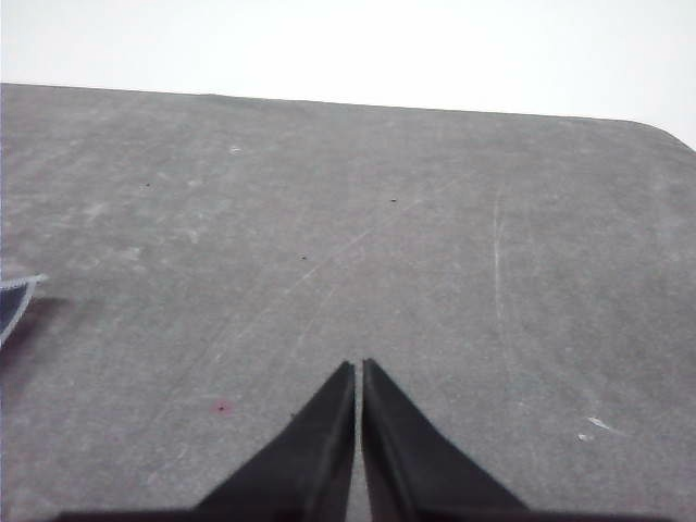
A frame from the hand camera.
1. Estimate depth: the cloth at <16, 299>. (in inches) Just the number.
11.1
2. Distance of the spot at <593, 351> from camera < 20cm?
No.
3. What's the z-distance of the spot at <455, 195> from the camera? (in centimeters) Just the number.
46.9
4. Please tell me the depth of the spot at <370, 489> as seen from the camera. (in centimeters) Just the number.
10.4
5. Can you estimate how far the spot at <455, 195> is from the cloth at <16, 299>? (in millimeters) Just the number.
354
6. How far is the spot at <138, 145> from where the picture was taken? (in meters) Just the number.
0.530
